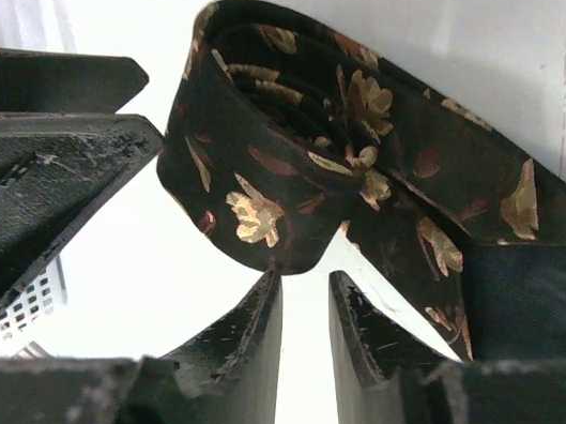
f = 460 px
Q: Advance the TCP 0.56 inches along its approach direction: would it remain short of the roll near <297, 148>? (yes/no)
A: yes
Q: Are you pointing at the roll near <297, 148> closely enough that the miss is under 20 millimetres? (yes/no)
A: no
